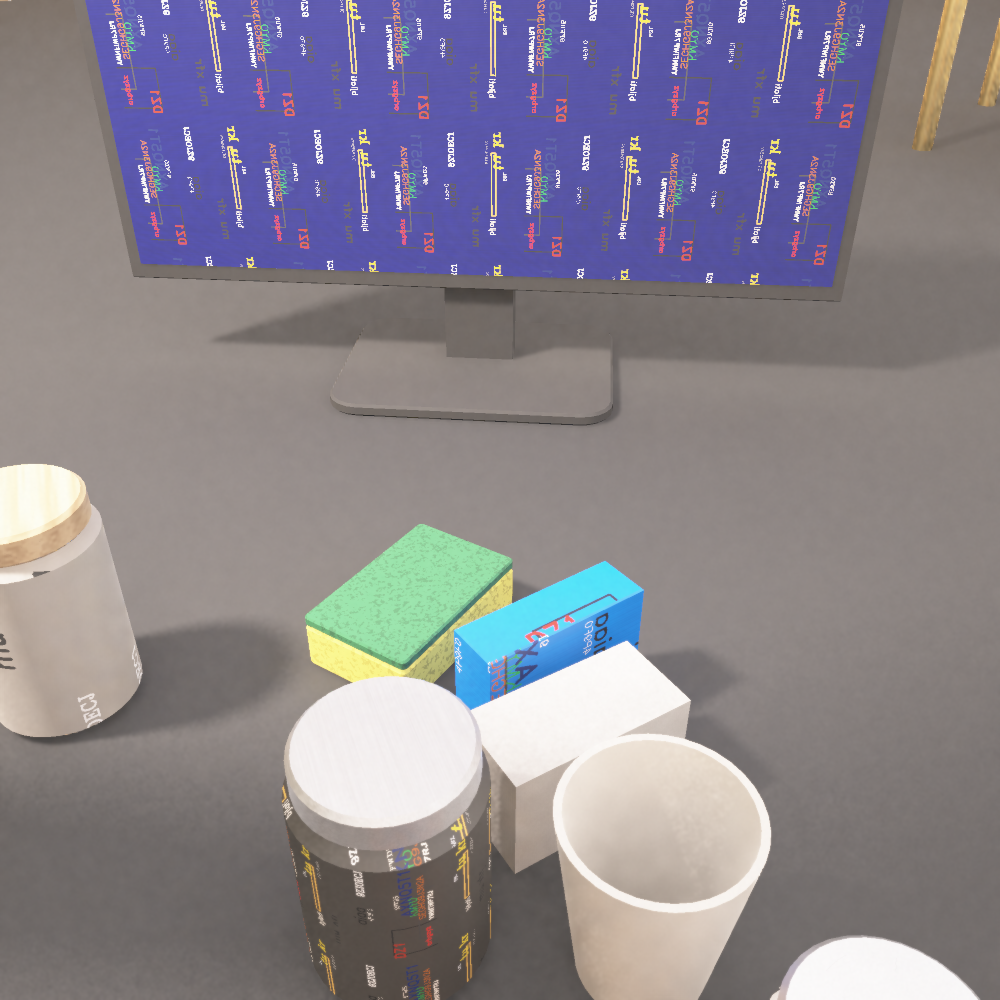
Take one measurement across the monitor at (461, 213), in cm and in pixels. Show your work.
Actual size: about 55.7 cm
Opposite edges: (119, 213), (859, 213)
Apparent size = 859 - 119 = 740 px
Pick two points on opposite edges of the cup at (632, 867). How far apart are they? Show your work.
Actual size: about 6.5 cm
Opposite edges: (561, 867), (763, 867)
Apparent size = 763 - 561 = 202 px
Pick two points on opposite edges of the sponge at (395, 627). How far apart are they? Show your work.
Actual size: about 10.8 cm
Opposite edges: (337, 674), (491, 551)
Apparent size = sqrt((491 - 337)^2 + (674 - 551)^2) = 197 px
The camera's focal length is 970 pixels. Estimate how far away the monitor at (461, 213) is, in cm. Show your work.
Depth = focal length * actual size / apparent size = 970 * 55.7 / 740 = 73.0 cm
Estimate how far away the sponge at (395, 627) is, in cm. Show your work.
Depth = focal length * actual size / apparent size = 970 * 10.8 / 197 = 53.2 cm
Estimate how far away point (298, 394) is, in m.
0.767
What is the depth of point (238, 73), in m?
0.684
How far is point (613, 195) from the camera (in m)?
0.707
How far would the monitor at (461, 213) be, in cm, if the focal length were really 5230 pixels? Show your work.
Depth = focal length * actual size / apparent size = 5230 * 55.7 / 740 = 393.7 cm
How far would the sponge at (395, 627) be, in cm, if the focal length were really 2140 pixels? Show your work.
Depth = focal length * actual size / apparent size = 2140 * 10.8 / 197 = 117.3 cm
